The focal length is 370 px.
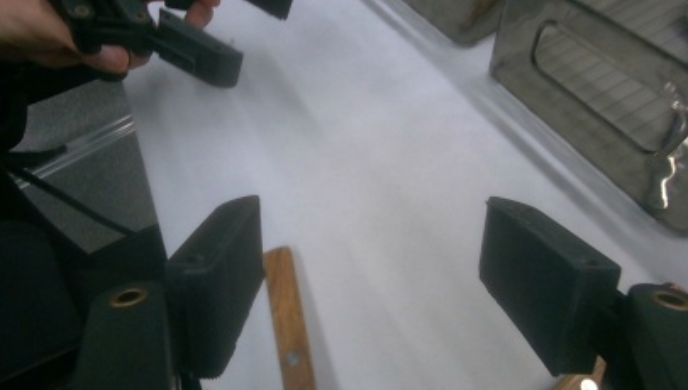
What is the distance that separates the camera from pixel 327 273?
0.202 meters

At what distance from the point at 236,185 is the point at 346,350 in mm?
125

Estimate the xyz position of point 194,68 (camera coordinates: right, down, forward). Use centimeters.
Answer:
(-7.3, -6.1, 17.6)

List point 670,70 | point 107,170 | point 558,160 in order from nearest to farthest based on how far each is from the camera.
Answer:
1. point 670,70
2. point 558,160
3. point 107,170

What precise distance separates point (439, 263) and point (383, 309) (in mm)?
38

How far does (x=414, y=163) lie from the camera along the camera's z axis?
229 millimetres

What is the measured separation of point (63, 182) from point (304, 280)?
1.326m

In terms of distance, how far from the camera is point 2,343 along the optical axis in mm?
212

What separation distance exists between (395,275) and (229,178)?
0.414 ft

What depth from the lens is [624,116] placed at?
176mm

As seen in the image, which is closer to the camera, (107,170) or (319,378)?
(319,378)

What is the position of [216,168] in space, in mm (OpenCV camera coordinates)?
(-88, -18, 250)

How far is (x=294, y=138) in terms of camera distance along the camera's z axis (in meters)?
0.253

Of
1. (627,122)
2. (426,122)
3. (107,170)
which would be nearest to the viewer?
(627,122)

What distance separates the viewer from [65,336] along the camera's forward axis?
220 mm

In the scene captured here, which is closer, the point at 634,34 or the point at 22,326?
the point at 634,34

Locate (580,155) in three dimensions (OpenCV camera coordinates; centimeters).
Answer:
(13.7, -2.3, 21.5)

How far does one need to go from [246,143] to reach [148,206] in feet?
3.160

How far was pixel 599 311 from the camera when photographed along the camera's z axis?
0.070m

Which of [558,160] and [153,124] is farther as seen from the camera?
[153,124]

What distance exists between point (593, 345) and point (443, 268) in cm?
12.4

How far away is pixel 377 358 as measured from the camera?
0.178 metres

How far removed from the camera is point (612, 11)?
0.265 m
